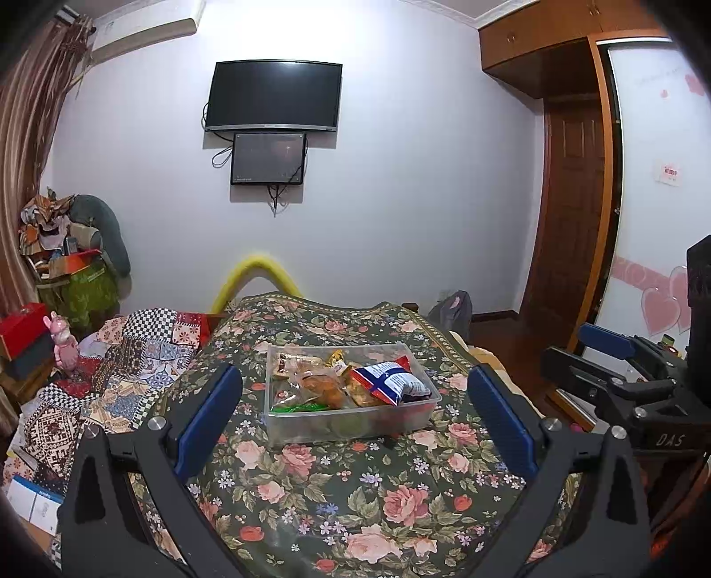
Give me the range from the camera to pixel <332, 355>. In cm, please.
It's 47.7 centimeters away.
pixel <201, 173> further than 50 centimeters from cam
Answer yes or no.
yes
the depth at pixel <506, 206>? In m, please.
1.830 meters from the camera.
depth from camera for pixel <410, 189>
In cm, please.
Roughly 160.2 centimeters from the viewpoint.
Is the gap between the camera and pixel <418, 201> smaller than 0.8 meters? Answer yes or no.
no
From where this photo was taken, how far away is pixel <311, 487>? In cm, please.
Estimated at 27.5 centimeters.
